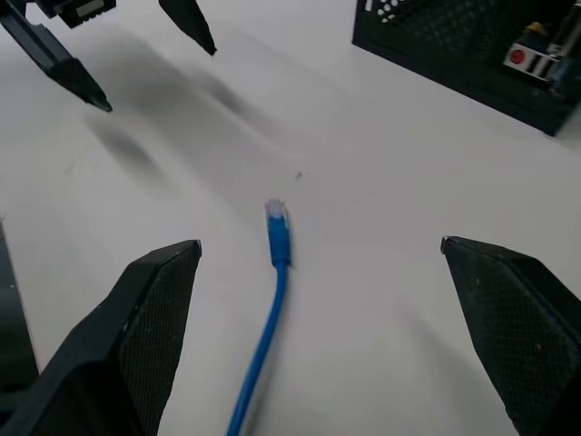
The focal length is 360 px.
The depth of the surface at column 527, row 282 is 6.9 cm.
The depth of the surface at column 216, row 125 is 25.8 cm.
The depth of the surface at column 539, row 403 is 6.4 cm.
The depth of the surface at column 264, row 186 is 22.2 cm.
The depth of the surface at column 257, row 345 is 16.0 cm.
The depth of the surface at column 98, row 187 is 22.5 cm.
